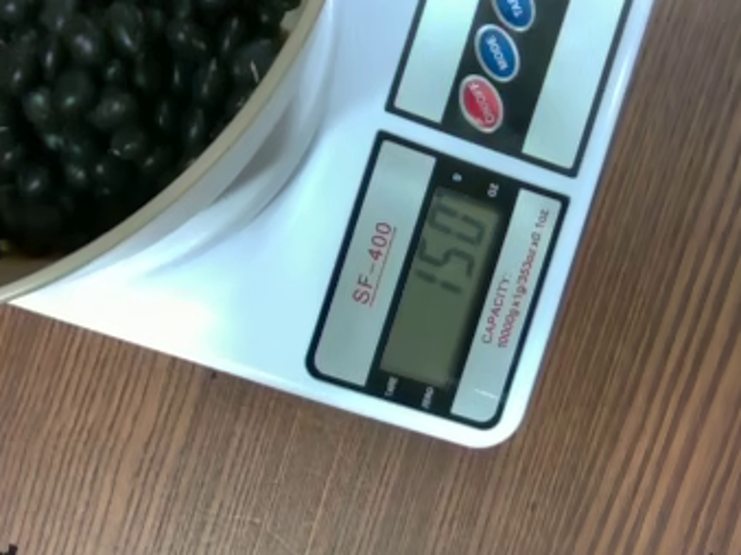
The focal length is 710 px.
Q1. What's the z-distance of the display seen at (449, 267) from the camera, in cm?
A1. It's roughly 19.1 centimeters from the lens.

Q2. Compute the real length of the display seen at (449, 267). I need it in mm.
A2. I make the display seen at (449, 267) about 51 millimeters.

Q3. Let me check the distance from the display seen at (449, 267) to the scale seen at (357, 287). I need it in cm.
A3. I'd say 2.5 centimeters.

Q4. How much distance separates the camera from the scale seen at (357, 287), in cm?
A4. Looks like 18.8 centimeters.

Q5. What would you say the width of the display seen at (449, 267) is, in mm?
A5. It measures about 19 millimeters.

